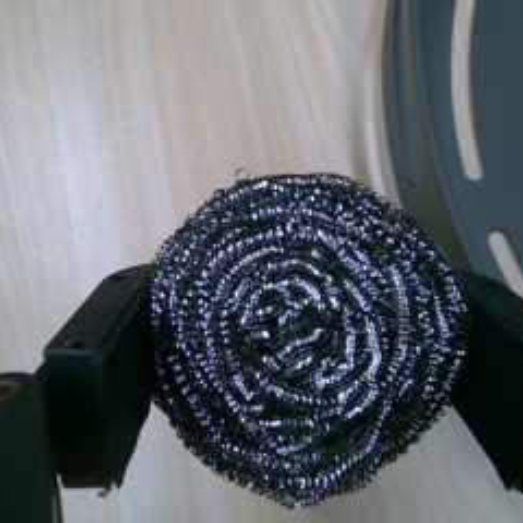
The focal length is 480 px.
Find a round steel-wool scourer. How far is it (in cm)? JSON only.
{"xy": [310, 314], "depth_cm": 7.5}
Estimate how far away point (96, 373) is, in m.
0.064
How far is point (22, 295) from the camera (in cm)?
18.3
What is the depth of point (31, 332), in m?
0.182
